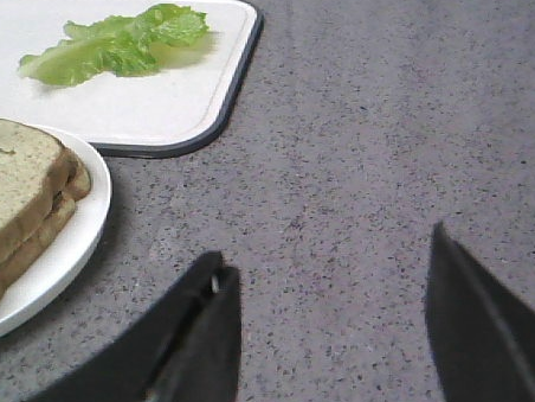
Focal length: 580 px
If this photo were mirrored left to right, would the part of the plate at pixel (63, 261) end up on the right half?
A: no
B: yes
B: yes
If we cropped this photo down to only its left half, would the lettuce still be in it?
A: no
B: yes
B: yes
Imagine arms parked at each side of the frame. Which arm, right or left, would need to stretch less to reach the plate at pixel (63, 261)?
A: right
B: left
B: left
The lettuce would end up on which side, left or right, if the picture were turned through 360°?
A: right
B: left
B: left
